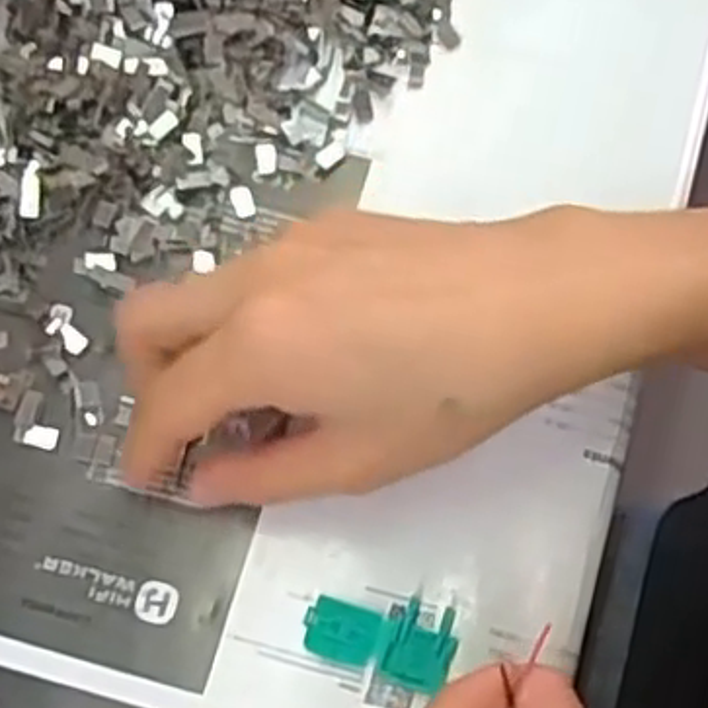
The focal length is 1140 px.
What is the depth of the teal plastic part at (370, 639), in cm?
33.2
